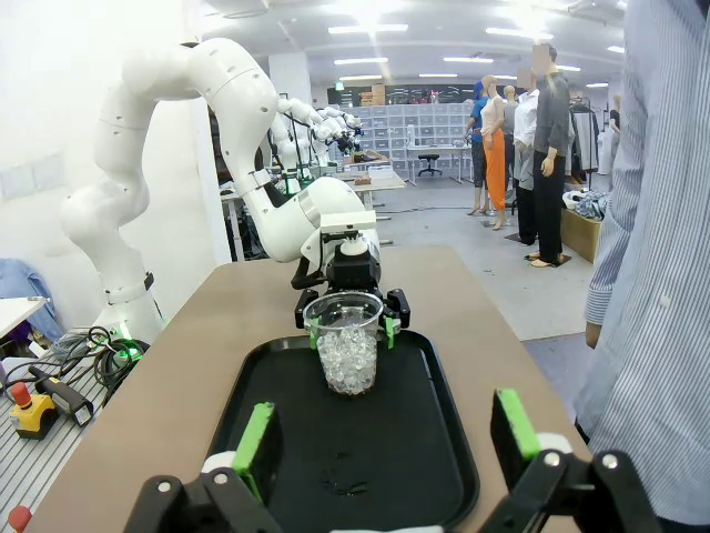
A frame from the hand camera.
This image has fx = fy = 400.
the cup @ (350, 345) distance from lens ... 0.42 m
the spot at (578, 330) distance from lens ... 2.21 m
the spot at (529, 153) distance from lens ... 3.31 m
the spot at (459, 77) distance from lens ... 5.54 m
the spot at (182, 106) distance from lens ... 1.63 m
